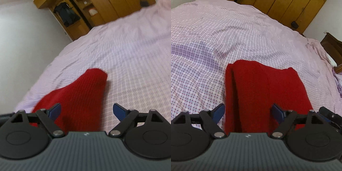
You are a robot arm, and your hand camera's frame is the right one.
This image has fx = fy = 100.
Depth order question: does point (227, 57) come after point (212, 73) going away from the camera? Yes or no?
Answer: Yes
What's the distance from my viewpoint to the bed at pixel (196, 52)? Reply in plain English.
Answer: The bed at pixel (196, 52) lies at roughly 23.4cm from the camera.
Estimate the distance between the camera and point (271, 15). Reply in plain English.
Answer: From the lens, point (271, 15) is about 216.9cm away.
Which has the lower depth value, point (319, 32) or point (245, 42)? Reply in plain English.
Answer: Between point (319, 32) and point (245, 42), the one more in the foreground is point (245, 42).
Given 40cm, is point (311, 76) nearer the camera than that? Yes or no?
Answer: No
